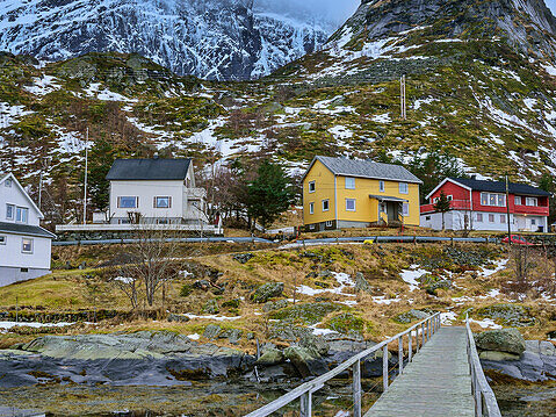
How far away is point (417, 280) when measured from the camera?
49477mm

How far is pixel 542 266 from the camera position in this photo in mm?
55790

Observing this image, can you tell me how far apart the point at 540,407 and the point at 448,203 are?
49.8 m

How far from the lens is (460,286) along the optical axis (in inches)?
1922

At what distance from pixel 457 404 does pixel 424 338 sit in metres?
17.6

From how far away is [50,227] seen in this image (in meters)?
65.4

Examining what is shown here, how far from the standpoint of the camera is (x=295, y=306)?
38.6 meters

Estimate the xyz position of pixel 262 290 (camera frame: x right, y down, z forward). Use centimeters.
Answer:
(-103, 537, 4234)

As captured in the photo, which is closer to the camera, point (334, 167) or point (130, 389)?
point (130, 389)

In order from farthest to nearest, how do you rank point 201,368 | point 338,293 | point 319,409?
point 338,293 → point 201,368 → point 319,409

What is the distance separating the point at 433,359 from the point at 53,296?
28.4 metres

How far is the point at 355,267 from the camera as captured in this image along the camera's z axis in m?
49.5

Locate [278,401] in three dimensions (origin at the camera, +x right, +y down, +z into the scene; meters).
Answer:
(-0.01, 2.52, 8.53)

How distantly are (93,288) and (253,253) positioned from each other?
1318 centimetres

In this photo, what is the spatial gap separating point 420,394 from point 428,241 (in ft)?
138

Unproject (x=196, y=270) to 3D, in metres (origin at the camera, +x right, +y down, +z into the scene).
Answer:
(-6.10, 4.63, 48.50)

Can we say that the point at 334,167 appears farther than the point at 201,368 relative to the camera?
Yes

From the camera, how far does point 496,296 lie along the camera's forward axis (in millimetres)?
46744

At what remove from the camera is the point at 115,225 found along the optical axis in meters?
64.6

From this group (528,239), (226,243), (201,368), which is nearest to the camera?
(201,368)

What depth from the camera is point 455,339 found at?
1235 inches

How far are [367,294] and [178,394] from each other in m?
18.8
